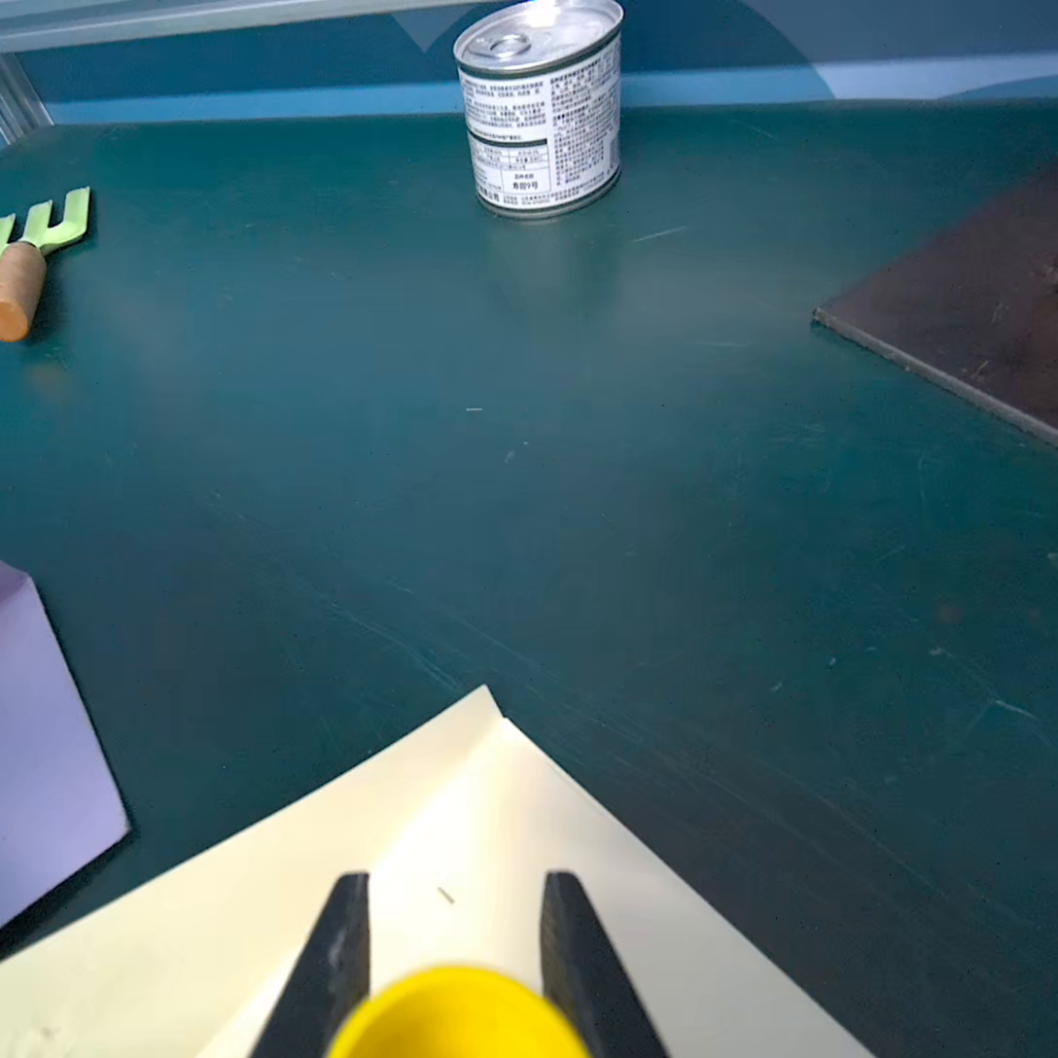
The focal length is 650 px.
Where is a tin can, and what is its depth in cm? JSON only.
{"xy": [545, 109], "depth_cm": 30.6}
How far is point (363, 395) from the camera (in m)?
0.277
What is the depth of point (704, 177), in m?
0.334
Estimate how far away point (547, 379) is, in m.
0.261
